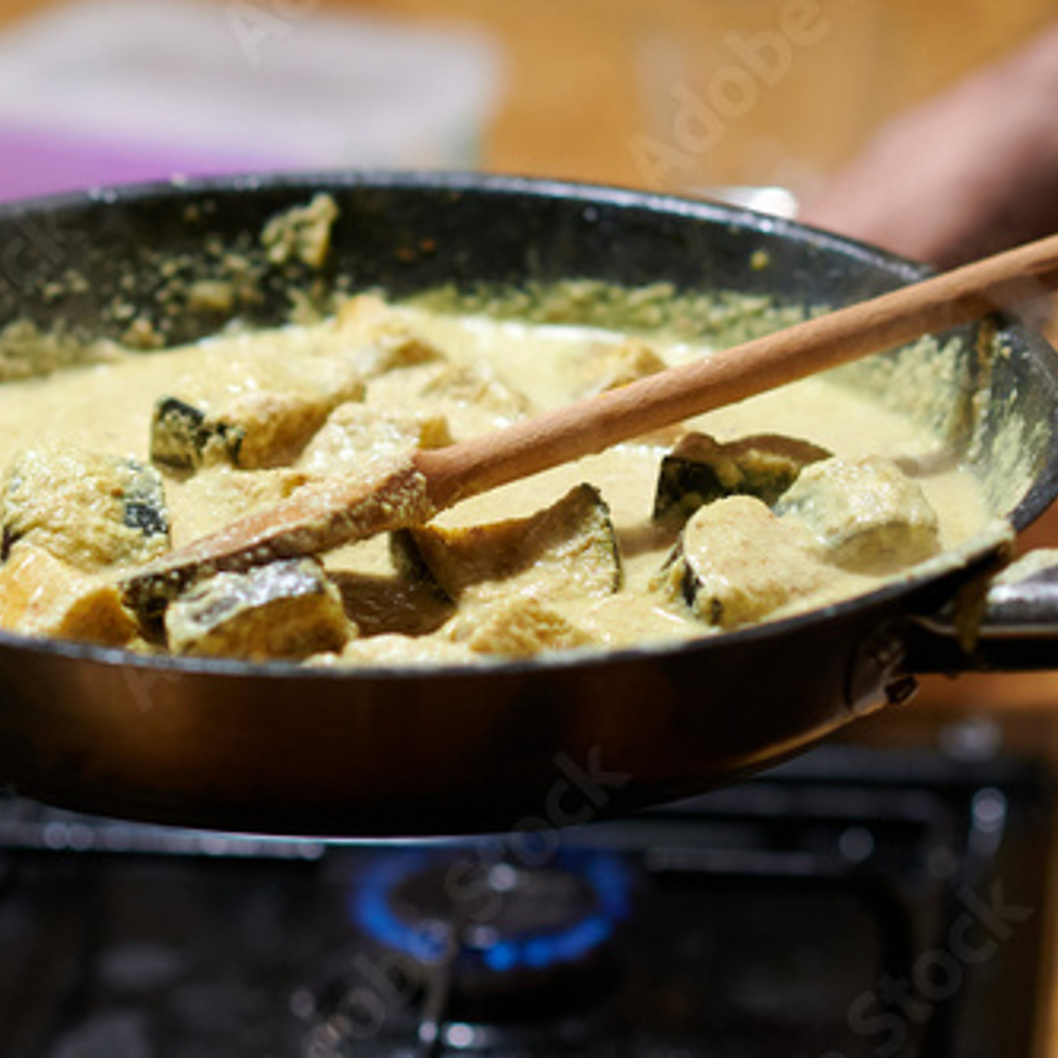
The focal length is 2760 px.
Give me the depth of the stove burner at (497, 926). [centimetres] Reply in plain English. The stove burner at (497, 926) appears at a camera distance of 68.1 centimetres.
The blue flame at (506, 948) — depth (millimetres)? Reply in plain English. The camera sees the blue flame at (506, 948) at a depth of 674 millimetres.
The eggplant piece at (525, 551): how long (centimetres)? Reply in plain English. The physical length of the eggplant piece at (525, 551) comes to roughly 4.7 centimetres.
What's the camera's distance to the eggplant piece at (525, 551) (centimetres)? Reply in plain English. From the viewpoint of this photo, the eggplant piece at (525, 551) is 58.2 centimetres away.
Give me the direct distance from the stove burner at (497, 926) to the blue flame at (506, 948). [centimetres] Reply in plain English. Measured point to point, the stove burner at (497, 926) and the blue flame at (506, 948) are 0.9 centimetres apart.
